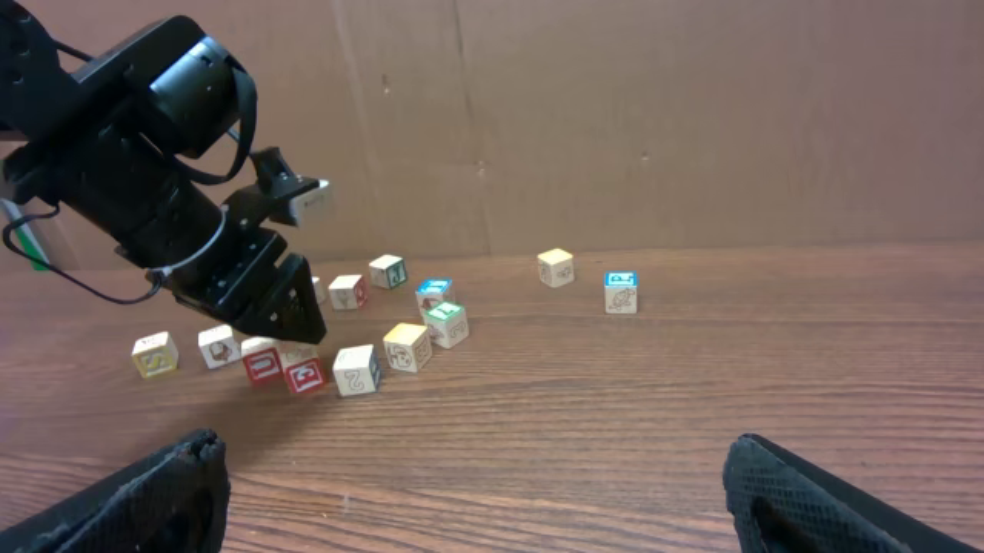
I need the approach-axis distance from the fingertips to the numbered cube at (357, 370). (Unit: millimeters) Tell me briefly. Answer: 268 mm forward.
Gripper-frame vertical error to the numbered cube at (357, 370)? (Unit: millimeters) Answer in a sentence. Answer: You'd move 172 mm down.
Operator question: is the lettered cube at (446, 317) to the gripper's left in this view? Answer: Yes
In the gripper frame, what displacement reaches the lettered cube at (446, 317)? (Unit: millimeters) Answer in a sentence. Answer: You'd move 40 mm to the left, 157 mm down and 332 mm forward.
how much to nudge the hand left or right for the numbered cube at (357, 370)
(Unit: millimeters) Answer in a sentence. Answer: My estimate is 109 mm to the left.
